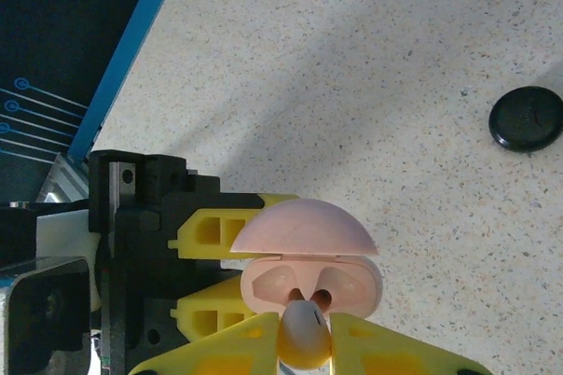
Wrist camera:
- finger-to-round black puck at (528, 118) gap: 25 cm
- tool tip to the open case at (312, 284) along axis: 2 cm
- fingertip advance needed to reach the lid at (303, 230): 2 cm
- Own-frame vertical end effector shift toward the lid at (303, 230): up
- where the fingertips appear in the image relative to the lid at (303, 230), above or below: below
